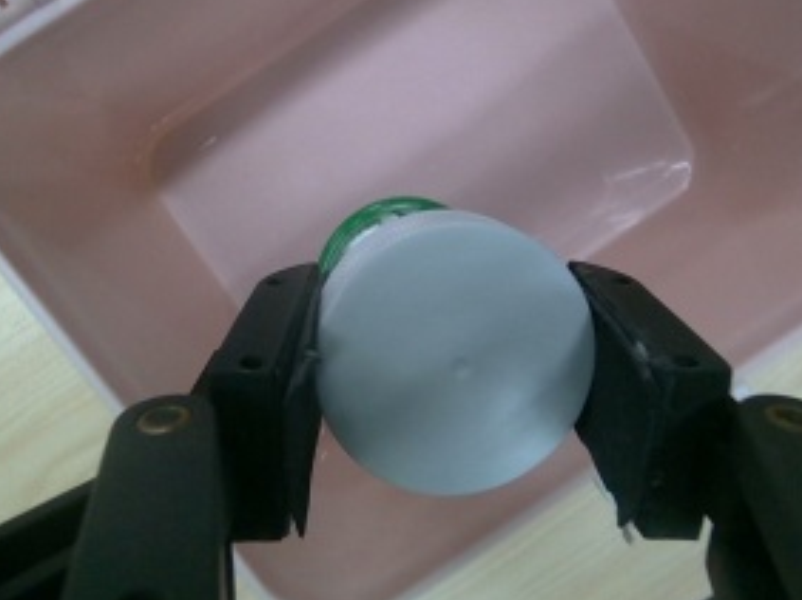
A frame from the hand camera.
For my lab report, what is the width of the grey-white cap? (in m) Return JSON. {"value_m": 0.040}
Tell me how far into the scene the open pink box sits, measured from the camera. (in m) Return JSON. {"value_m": 0.176}
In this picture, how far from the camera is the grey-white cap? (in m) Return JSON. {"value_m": 0.089}
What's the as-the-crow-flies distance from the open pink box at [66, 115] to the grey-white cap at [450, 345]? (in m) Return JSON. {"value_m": 0.145}
